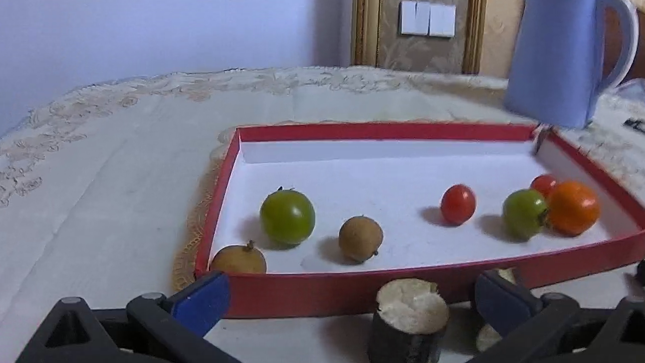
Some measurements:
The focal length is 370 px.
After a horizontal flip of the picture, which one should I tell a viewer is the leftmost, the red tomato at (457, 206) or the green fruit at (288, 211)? the red tomato
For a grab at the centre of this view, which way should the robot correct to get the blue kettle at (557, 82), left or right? right
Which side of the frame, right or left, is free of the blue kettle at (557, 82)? left
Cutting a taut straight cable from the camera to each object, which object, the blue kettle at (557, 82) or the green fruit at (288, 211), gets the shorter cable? the green fruit
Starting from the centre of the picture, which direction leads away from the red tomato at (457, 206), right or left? left
